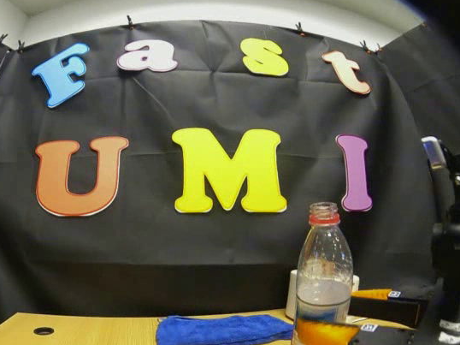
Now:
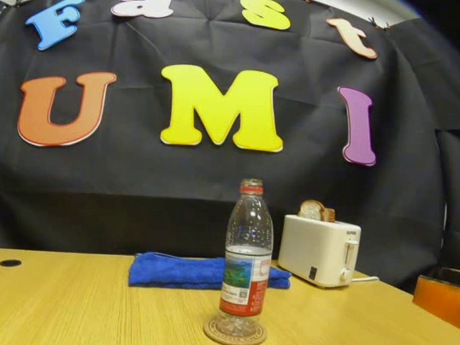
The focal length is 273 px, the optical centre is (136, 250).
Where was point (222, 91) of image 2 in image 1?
[229, 154]
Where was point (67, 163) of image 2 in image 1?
[88, 234]
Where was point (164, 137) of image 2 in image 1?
[178, 206]
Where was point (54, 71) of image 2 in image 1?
[66, 134]
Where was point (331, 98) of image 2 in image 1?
[329, 148]
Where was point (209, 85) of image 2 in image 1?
[217, 148]
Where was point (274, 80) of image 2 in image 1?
[276, 138]
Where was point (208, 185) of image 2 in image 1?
[220, 250]
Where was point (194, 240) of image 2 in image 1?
[210, 303]
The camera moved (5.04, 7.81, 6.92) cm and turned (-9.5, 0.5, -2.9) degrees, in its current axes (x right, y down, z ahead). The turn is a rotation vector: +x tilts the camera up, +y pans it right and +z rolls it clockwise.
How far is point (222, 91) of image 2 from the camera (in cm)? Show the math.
Same point in image 1: (229, 154)
Lens distortion: too large to triangulate
Estimated depth ≈ 63.1 cm
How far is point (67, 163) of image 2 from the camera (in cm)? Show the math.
Same point in image 1: (88, 234)
Lens distortion: too large to triangulate
Estimated depth ≈ 71.6 cm
